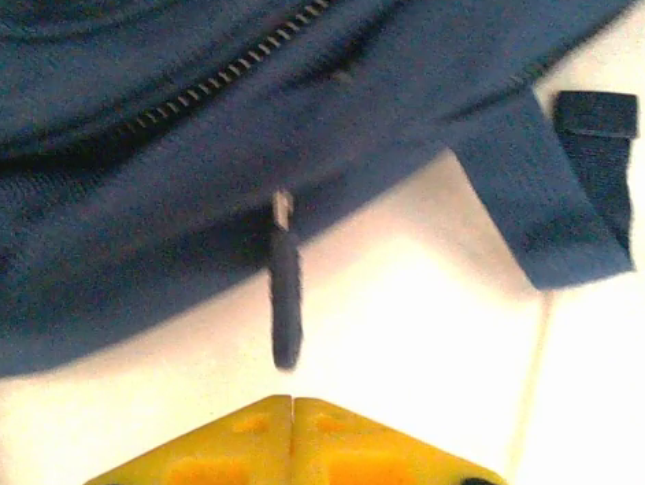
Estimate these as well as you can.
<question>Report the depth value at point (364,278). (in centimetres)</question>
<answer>About 16.6 cm</answer>
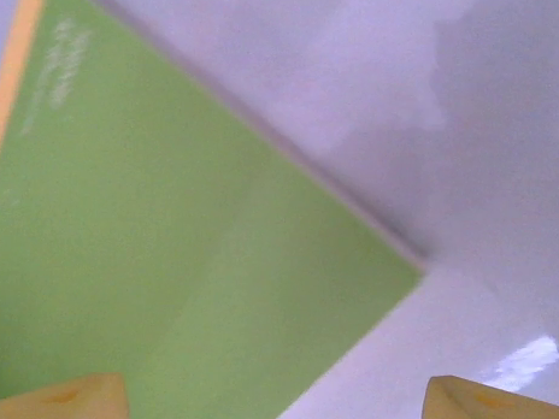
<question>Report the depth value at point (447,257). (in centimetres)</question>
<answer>About 12.6 cm</answer>
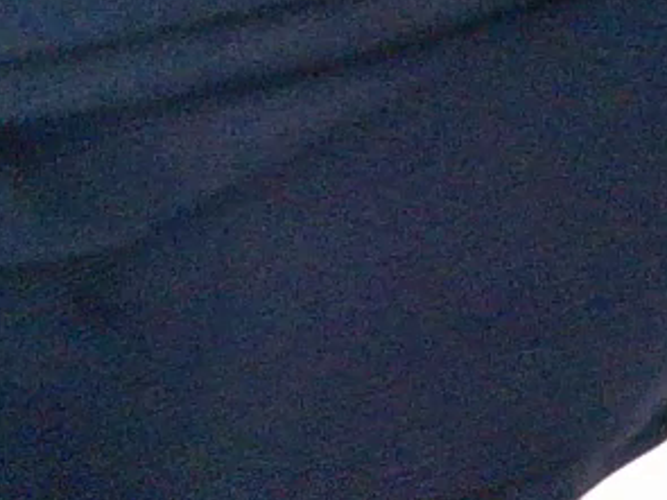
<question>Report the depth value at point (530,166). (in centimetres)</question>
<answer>About 12.6 cm</answer>
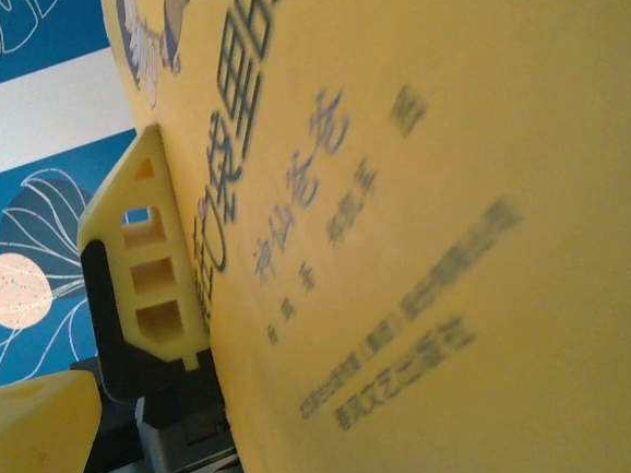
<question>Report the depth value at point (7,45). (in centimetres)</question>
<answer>About 52.7 cm</answer>
